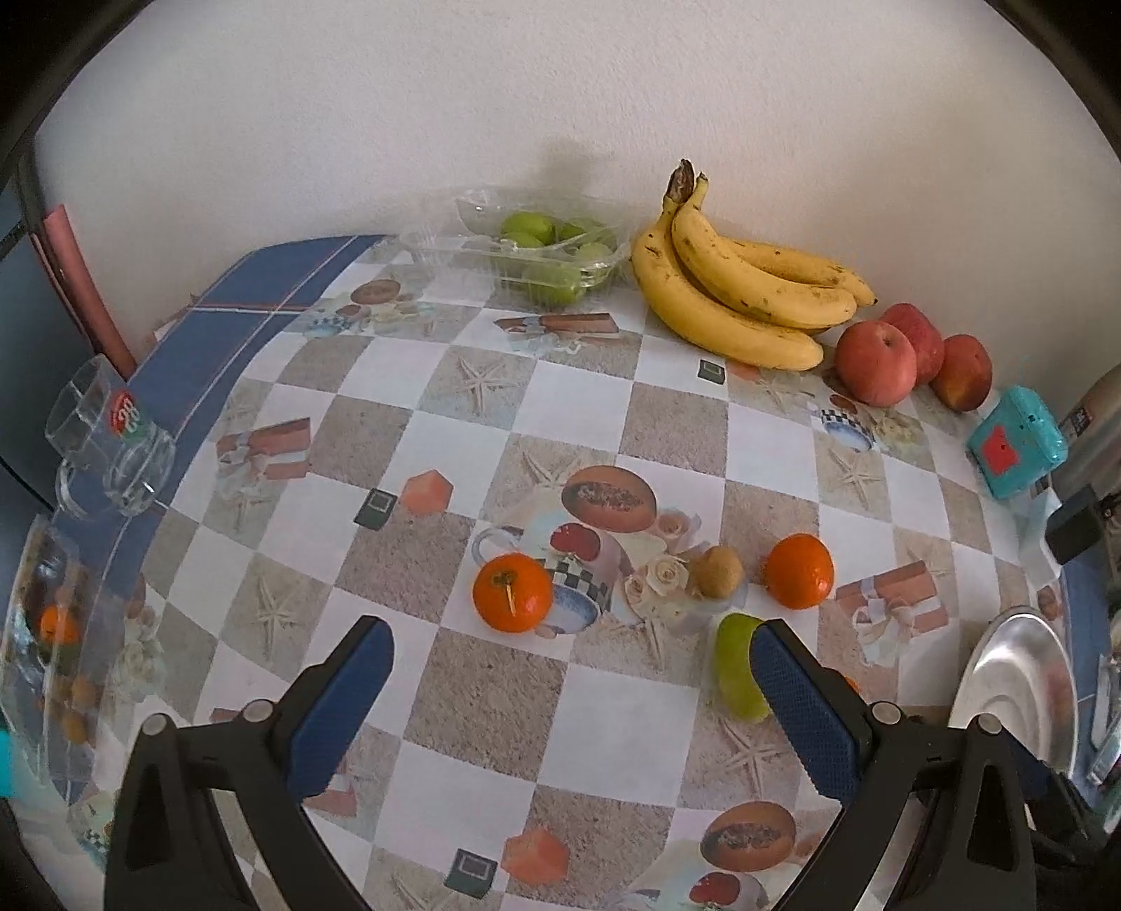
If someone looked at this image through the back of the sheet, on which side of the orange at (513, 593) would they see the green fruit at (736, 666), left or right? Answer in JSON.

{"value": "left"}

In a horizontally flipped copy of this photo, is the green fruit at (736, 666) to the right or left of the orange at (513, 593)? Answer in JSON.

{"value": "left"}

